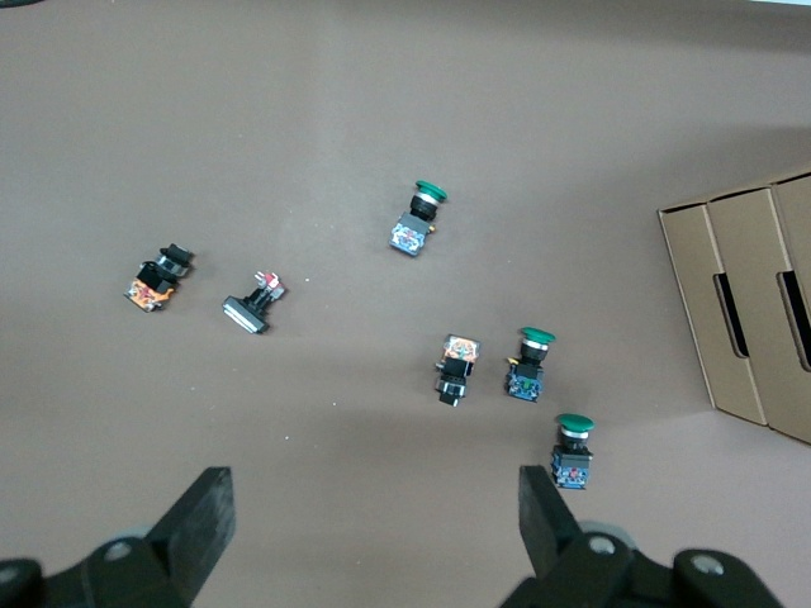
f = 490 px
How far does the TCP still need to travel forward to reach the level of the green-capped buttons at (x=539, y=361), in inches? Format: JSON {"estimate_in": 14.8}
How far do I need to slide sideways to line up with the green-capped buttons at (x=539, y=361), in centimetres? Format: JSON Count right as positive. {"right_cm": 15.9}
